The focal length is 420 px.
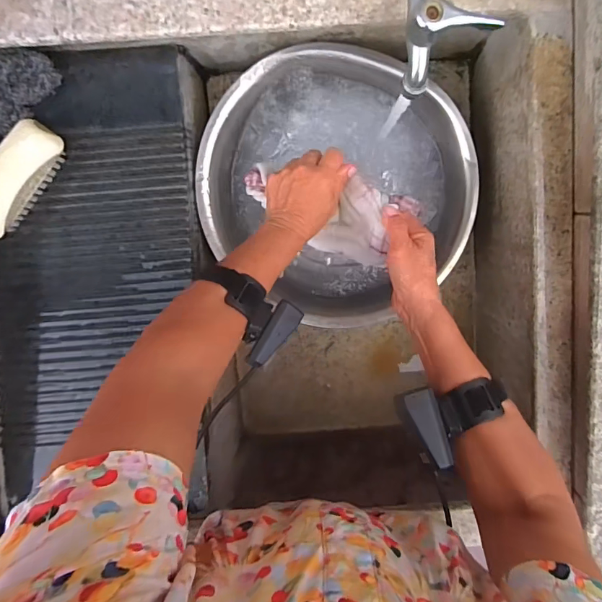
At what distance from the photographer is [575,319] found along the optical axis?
1.304 feet

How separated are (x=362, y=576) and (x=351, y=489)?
27.3 centimetres

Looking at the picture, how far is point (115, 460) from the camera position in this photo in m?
0.265

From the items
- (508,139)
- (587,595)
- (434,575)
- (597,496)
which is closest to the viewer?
(587,595)

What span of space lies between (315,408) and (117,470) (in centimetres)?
43.5

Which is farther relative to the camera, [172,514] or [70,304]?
[70,304]

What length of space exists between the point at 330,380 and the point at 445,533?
0.341 meters

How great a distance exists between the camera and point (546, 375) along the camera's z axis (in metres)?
0.410

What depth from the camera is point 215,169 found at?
0.525 m

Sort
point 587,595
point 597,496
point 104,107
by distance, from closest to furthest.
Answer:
point 587,595
point 597,496
point 104,107

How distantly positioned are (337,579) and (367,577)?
2.1cm

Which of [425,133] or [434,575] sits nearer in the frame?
[434,575]

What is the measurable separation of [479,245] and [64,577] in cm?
57.3

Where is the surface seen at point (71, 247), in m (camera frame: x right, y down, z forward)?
(-0.262, -0.066, 0.527)

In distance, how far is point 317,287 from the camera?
60.2cm

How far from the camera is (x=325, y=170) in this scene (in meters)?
0.451

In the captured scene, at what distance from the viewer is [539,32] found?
0.351 m

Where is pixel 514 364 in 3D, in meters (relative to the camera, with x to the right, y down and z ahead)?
(0.268, 0.077, 0.492)

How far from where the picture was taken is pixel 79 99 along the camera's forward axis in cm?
51.4

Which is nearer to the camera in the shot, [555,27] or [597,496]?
[555,27]

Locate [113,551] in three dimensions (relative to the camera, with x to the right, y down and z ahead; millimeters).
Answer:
(-87, 119, 222)

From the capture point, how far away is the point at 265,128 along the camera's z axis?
535 millimetres

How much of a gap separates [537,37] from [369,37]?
7.78 inches
